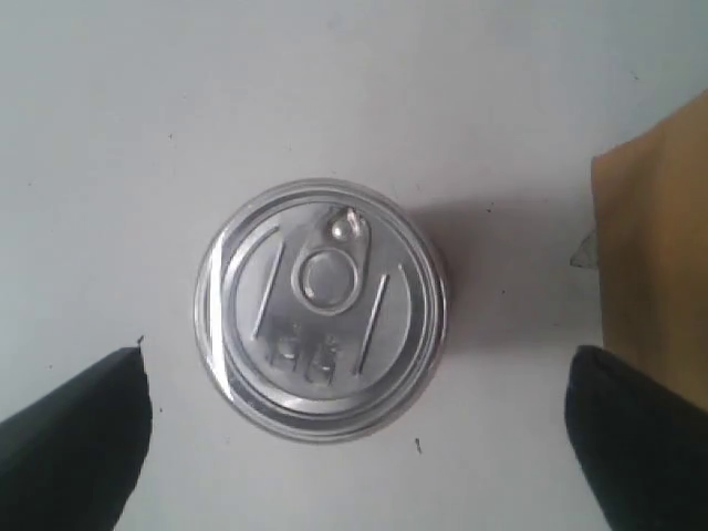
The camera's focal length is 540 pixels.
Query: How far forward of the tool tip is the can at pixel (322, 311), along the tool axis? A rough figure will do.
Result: 0.04 m.
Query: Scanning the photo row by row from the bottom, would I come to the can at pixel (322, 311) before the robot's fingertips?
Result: No.
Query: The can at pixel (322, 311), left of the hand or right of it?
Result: Left.
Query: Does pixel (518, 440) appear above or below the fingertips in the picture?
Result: Below.
